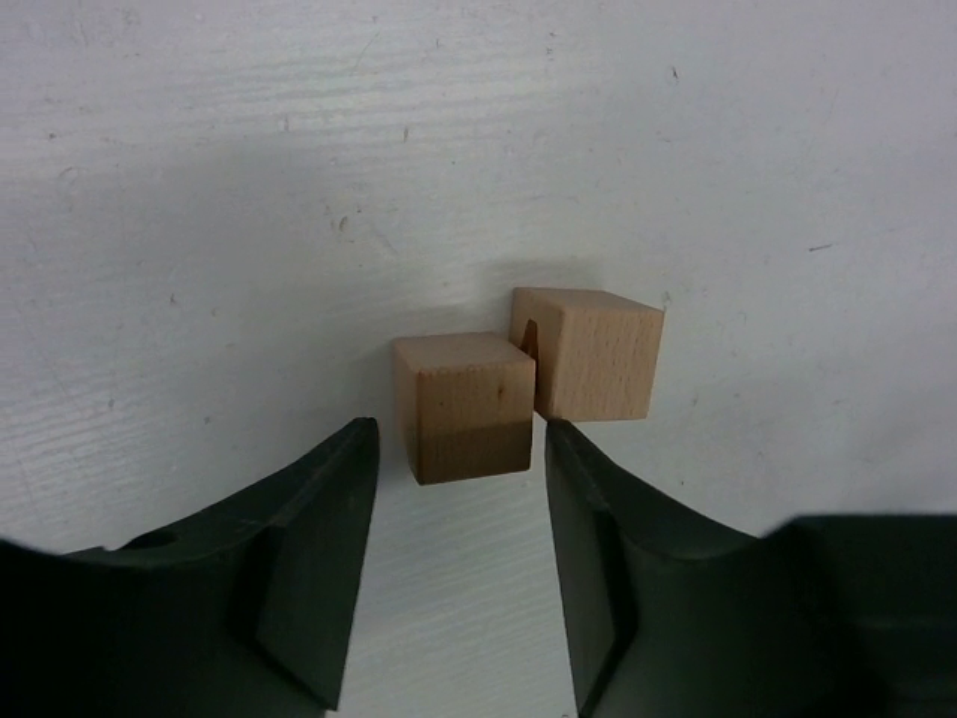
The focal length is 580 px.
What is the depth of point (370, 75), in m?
0.138
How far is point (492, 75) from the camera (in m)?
0.147
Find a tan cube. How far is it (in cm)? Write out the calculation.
Location: (592, 343)
Edge pixels: (525, 350), (656, 362)
Apparent span = √((656 - 525)² + (362 - 350)²) = 132 px
Physical span ≈ 3.4 cm
Distance from the camera = focal length · physical span / apparent span = 580 · 3.4 / 132 = 14.9 cm
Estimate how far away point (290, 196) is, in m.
0.139
